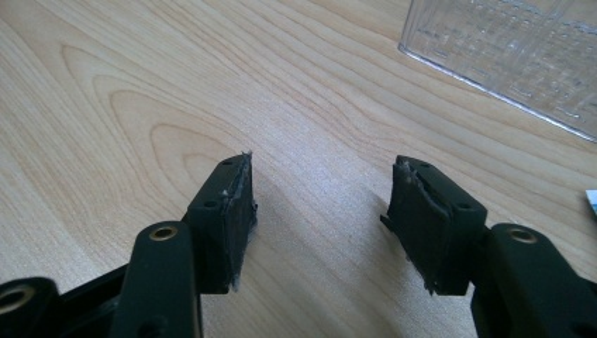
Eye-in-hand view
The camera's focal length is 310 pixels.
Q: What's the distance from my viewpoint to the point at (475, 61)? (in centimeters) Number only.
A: 13
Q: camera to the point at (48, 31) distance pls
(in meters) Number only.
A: 0.16
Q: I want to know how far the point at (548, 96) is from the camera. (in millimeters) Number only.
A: 122
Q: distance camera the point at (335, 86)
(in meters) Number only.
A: 0.14
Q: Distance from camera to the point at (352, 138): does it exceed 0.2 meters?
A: Nope.
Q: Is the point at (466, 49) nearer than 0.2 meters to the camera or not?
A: Yep.
